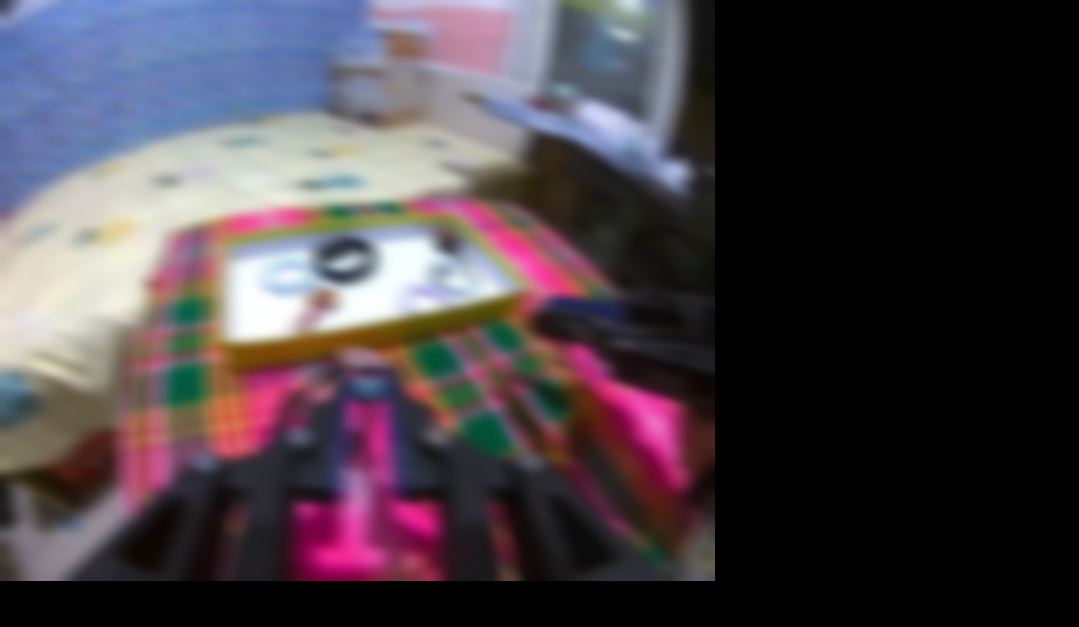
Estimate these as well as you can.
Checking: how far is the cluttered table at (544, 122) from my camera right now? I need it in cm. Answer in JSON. {"estimate_cm": 50.0}
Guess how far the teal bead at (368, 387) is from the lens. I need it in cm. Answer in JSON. {"estimate_cm": 11.4}
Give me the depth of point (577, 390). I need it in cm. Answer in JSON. {"estimate_cm": 21.1}
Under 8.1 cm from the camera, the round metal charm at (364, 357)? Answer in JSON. {"estimate": false}
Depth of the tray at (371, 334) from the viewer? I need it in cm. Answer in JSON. {"estimate_cm": 22.5}
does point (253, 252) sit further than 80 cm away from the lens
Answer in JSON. {"estimate": false}
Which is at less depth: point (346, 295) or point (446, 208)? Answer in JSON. {"estimate": "point (346, 295)"}
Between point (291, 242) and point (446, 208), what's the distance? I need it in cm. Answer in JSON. {"estimate_cm": 26.4}
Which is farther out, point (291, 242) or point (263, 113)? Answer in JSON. {"estimate": "point (263, 113)"}
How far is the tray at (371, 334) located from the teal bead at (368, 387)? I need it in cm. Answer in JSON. {"estimate_cm": 11.1}
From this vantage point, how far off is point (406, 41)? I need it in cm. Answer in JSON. {"estimate_cm": 105.5}
